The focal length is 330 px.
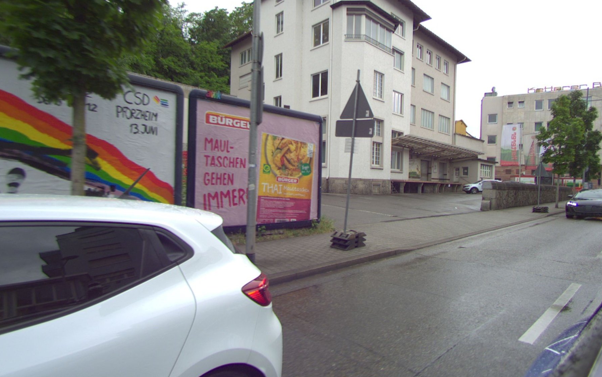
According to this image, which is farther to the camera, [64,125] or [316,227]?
[316,227]

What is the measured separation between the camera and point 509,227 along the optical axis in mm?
12121

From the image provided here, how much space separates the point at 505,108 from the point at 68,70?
63.8 meters

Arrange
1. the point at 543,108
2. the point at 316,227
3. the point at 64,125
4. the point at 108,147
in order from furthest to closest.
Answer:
the point at 543,108
the point at 316,227
the point at 108,147
the point at 64,125

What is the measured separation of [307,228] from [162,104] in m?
4.60

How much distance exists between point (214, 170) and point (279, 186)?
1.82m

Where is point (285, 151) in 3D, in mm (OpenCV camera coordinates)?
(-381, -885, 8193)

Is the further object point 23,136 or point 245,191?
point 245,191

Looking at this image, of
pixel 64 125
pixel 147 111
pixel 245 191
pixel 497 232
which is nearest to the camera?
pixel 64 125

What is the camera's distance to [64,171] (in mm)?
5077

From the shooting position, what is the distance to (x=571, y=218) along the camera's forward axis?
50.9 ft

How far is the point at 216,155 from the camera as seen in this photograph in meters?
6.93

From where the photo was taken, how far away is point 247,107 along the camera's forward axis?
7.34 m

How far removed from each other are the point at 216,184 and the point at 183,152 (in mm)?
950

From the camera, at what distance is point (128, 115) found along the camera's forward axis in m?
5.72

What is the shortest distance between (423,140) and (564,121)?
11.6 m

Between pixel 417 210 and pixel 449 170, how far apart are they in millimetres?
32579

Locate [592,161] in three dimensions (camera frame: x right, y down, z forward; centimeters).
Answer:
(2215, -196, 2613)

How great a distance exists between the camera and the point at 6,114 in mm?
4578

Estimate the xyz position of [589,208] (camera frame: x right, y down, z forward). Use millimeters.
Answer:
(13297, 867, 15921)

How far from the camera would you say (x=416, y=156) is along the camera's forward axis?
127 feet

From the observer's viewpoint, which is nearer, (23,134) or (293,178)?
(23,134)

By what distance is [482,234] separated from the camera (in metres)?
10.3
